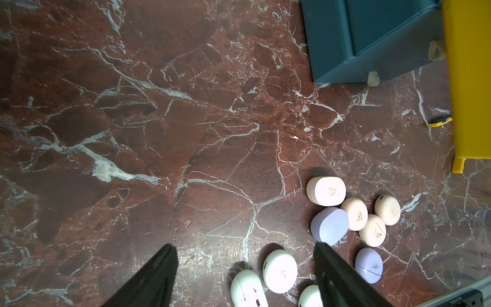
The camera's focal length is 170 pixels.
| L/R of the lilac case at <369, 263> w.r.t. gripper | right |
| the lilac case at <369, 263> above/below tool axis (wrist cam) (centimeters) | down: 19.0 |
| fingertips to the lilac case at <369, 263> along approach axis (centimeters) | 11.1 |
